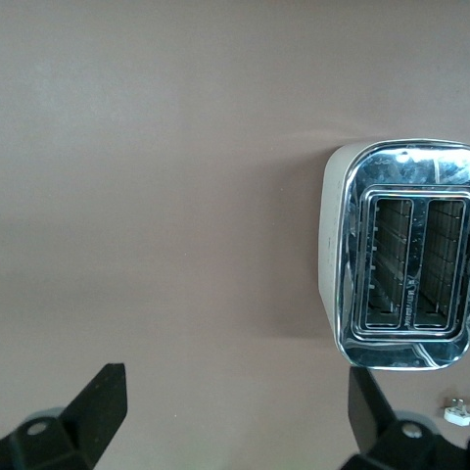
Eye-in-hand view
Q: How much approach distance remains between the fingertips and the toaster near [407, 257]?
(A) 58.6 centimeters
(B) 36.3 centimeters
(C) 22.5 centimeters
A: (C)
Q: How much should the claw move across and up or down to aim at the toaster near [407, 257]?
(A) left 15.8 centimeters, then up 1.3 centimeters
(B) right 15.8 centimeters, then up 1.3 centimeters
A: (B)
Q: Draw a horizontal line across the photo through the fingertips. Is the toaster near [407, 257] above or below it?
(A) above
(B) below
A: (A)
